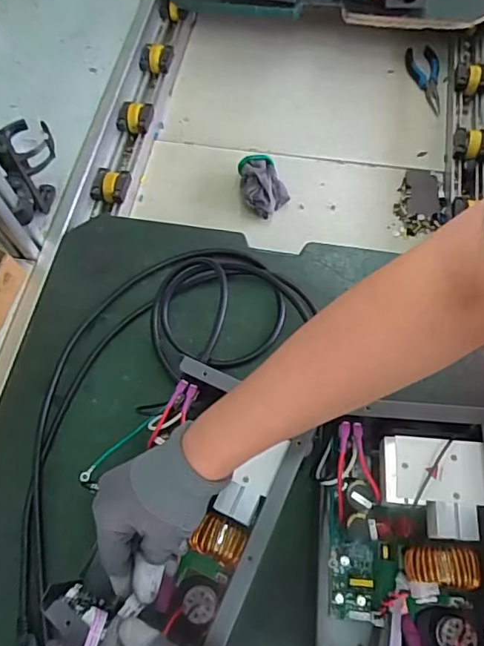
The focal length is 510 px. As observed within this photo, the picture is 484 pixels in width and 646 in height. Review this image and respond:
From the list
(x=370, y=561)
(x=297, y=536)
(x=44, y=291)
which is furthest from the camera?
(x=44, y=291)

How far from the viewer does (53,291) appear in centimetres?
69.0

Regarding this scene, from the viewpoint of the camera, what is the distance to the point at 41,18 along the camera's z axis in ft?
3.072

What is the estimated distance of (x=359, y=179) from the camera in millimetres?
858

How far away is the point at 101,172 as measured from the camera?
2.673 feet

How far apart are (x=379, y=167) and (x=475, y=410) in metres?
0.537

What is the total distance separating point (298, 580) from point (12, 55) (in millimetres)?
944

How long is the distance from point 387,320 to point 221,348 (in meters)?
0.338

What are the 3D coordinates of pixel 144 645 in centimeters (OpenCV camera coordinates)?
(-6.9, 22.7, 35.8)

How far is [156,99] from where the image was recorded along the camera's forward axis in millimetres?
937

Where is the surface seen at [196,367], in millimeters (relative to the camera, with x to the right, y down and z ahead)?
(-42, 41, 472)

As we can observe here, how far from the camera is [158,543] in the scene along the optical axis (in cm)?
38.0

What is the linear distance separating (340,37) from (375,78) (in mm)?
118

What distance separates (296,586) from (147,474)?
0.273 metres

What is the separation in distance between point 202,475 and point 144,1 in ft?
2.982

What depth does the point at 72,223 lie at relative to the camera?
2.512ft

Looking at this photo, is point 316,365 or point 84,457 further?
point 84,457

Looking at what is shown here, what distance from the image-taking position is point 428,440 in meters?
0.447

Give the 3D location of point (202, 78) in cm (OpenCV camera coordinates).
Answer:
(-7.2, -44.6, 93.7)

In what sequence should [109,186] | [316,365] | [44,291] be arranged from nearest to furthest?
[316,365] → [44,291] → [109,186]

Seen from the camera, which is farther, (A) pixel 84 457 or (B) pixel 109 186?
(B) pixel 109 186

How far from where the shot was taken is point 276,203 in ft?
2.672

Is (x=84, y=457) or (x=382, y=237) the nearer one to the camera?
(x=84, y=457)
